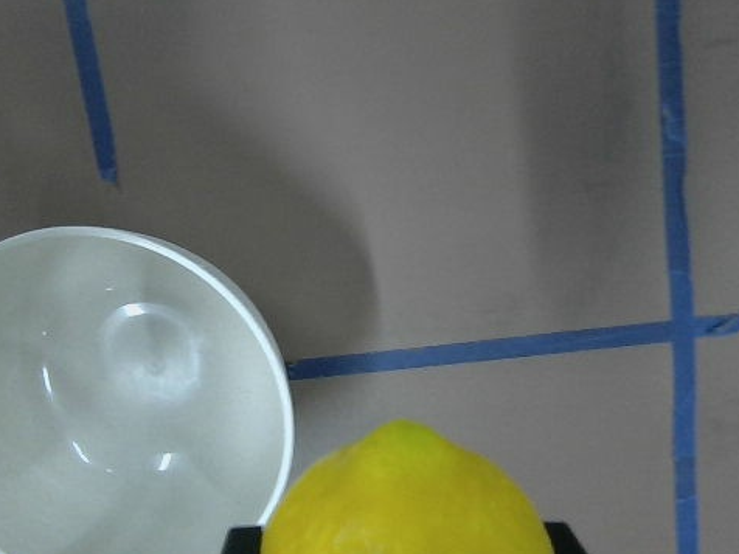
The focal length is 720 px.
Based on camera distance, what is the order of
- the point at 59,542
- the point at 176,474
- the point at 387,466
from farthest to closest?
the point at 176,474, the point at 59,542, the point at 387,466

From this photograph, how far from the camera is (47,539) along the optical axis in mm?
294

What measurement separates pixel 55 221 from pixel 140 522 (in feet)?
0.46

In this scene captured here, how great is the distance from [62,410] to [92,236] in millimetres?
103

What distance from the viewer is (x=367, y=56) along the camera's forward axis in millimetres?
304

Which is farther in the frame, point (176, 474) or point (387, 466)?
point (176, 474)

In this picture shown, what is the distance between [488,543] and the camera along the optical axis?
0.415 feet

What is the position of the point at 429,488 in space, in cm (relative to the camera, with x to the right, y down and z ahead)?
(1.1, 3.9, 13.3)

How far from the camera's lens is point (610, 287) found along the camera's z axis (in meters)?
0.32

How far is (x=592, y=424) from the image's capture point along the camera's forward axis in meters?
0.33

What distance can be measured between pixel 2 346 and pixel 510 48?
24.9 centimetres

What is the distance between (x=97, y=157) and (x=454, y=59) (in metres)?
0.16

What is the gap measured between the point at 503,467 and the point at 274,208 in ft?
0.53

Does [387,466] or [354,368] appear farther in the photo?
[354,368]

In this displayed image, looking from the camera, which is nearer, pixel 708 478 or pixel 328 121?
pixel 328 121

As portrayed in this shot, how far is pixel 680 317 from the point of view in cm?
32.2

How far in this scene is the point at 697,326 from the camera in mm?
323

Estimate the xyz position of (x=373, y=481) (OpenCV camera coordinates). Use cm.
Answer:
(0.1, 3.8, 13.3)

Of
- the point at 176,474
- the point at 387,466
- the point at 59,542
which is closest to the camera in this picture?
the point at 387,466

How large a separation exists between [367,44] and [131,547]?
23.5 cm

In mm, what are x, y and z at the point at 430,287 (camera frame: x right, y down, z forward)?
(27, 5, 323)

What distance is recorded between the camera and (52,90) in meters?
0.31

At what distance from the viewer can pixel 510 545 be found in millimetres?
128
